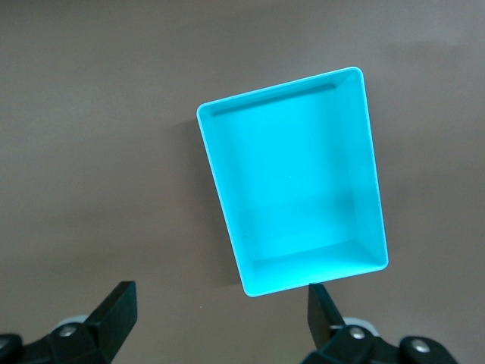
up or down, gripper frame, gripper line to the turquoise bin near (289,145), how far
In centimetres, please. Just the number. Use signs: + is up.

+8.4

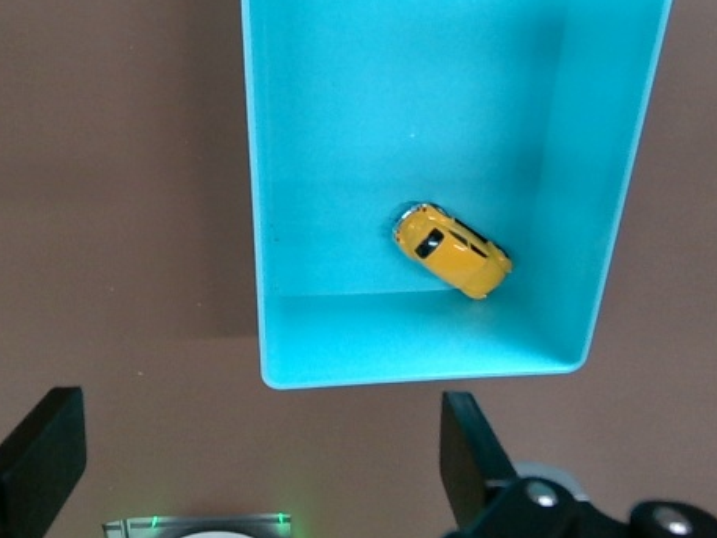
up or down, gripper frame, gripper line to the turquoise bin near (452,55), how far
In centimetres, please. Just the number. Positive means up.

+12.1

